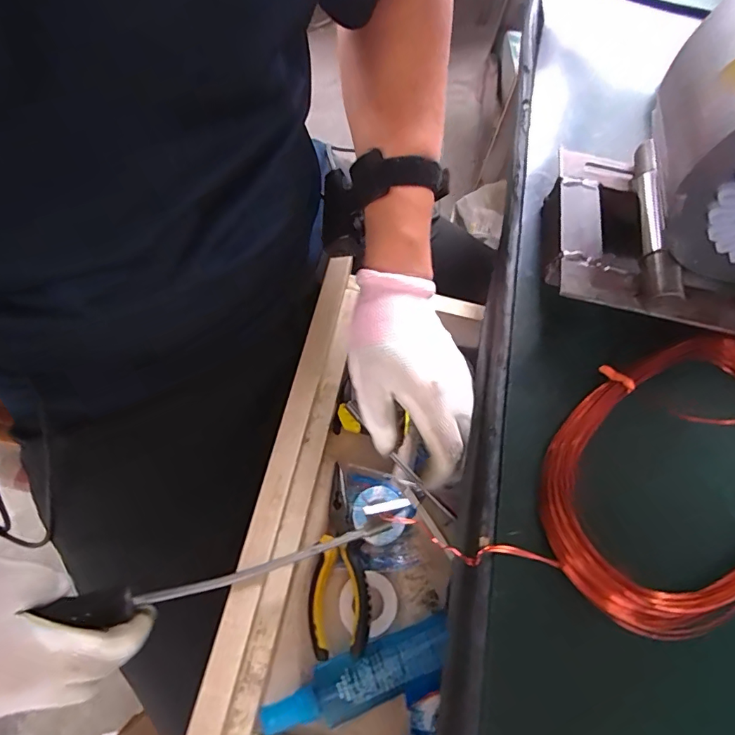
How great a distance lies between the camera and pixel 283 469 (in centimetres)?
33.7

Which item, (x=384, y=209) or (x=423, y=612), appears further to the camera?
(x=423, y=612)

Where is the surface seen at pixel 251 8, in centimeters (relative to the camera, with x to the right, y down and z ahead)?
(-5.4, -16.8, 21.1)

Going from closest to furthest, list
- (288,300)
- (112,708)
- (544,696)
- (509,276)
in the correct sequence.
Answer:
1. (544,696)
2. (509,276)
3. (288,300)
4. (112,708)

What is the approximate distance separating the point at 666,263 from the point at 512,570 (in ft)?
0.708

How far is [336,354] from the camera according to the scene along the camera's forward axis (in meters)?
0.406

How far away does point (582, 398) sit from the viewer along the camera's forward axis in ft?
0.976

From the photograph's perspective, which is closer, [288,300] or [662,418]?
[662,418]

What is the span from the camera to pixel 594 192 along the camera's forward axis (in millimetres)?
334

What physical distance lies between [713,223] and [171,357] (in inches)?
14.21

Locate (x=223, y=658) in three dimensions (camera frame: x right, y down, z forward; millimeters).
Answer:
(-92, 186, 288)

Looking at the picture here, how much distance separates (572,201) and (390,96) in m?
0.153

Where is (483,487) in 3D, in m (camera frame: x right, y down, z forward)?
(0.073, 0.075, 0.282)

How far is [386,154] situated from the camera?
334 mm

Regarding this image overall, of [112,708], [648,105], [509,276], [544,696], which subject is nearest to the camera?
[544,696]

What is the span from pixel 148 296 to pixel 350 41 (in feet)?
0.786

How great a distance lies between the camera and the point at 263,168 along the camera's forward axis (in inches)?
10.50

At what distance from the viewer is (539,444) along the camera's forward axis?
0.928 ft

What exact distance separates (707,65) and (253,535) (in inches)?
15.30

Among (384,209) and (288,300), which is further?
(288,300)

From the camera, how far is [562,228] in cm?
31.7

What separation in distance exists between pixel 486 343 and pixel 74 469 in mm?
341

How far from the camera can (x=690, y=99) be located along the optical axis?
0.251 m
